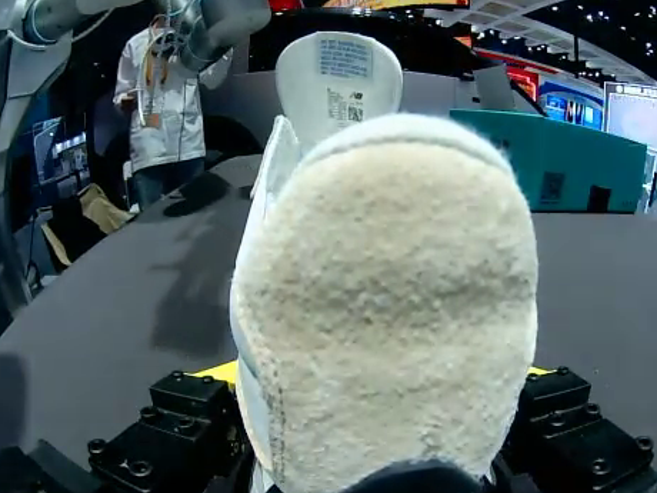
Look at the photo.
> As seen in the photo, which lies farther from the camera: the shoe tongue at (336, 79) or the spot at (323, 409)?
shoe tongue at (336, 79)
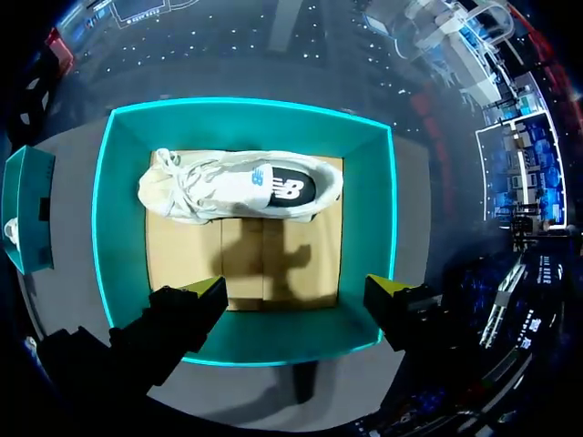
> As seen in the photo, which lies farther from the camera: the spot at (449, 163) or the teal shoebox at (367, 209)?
spot at (449, 163)
